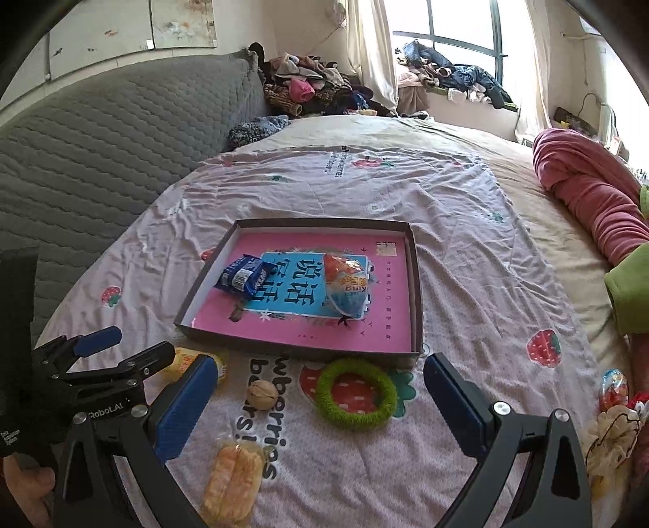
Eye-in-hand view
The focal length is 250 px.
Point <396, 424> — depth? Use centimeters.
About 20.7 centimeters.

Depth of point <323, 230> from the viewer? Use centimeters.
About 41.4 centimeters.

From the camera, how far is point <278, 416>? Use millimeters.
228 millimeters.

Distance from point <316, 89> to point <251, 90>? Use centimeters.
Estimated: 48.3 centimeters.

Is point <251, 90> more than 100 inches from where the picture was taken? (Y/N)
N

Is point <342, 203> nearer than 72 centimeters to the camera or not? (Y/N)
Y

